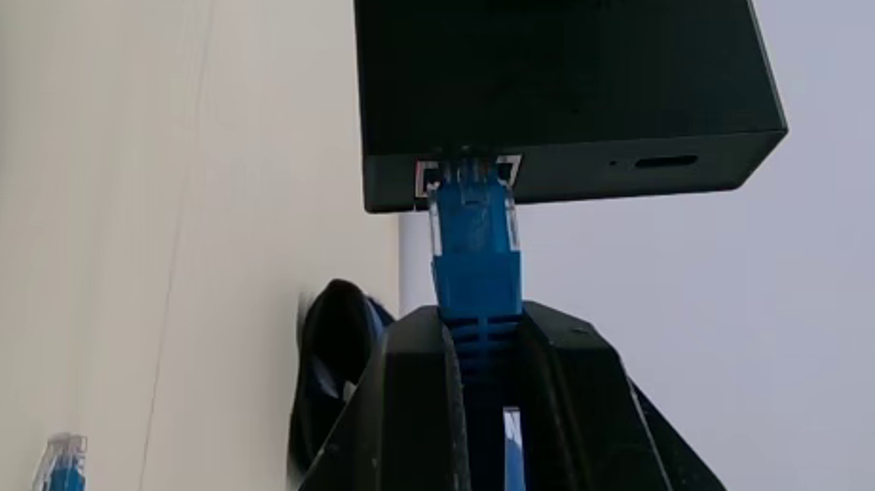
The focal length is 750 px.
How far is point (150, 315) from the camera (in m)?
0.316
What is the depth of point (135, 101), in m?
0.323
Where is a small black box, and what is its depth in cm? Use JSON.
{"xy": [625, 90], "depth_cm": 9.7}
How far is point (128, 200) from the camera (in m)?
0.308
